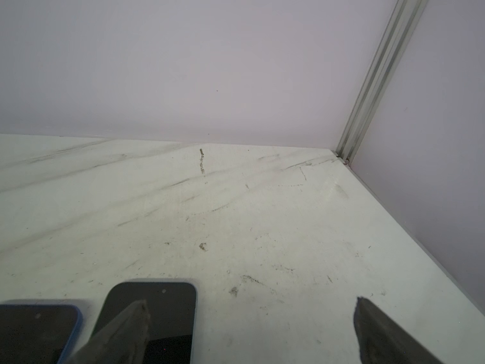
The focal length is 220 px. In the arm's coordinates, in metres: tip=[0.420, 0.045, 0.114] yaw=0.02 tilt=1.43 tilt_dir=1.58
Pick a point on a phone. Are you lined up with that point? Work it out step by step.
Phone: pixel (171, 298)
Going straight down, the gripper lands: below the picture
Offset right in the picture ≈ -0.051 m
Offset up in the picture ≈ 0.049 m
Picture right, in the arm's axes = (cos(yaw), sin(yaw)) = (cos(0.02), sin(0.02)) = (1.000, 0.020)
Picture up, in the arm's axes = (-sin(yaw), cos(yaw)) = (-0.020, 1.000)
Move = offset right × picture right + offset up × picture up = -0.051 × (1.000, 0.020) + 0.049 × (-0.020, 1.000) = (-0.052, 0.048) m
Target = tip + move = (0.420, 0.045) + (-0.052, 0.048) = (0.368, 0.093) m
Distance to move = √((-0.052)² + 0.048²) = 0.071 m
Lined up (within 0.02 m)? 0.071 ≥ 0.02, so no
